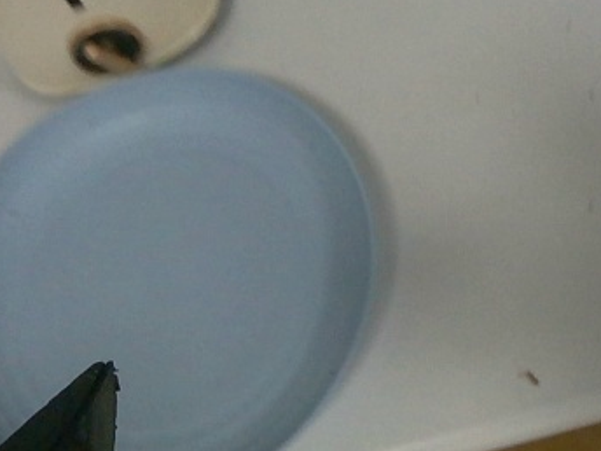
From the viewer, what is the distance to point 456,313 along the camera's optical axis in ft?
1.022

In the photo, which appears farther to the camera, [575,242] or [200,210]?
[200,210]

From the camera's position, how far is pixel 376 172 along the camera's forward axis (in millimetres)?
349

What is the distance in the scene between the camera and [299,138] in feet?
1.137

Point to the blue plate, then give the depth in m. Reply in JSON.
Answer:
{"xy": [158, 273], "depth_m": 0.346}

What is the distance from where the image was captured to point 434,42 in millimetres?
375

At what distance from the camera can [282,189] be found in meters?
0.348

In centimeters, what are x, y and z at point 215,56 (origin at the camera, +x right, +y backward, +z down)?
(-4.9, -40.1, -9.7)

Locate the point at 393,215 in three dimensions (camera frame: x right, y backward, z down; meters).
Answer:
(0.045, -0.337, -0.005)

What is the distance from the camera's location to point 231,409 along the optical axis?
1.016 feet

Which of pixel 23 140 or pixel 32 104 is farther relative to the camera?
pixel 32 104

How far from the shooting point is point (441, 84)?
0.363 meters

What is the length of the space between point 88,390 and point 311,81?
30.8 cm

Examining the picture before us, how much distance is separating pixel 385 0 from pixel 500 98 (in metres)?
0.093

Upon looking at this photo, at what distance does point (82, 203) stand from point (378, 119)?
6.37 inches

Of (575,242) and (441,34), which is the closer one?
(575,242)

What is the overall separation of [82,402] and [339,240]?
24.0 centimetres

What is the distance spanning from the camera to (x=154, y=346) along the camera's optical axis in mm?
331
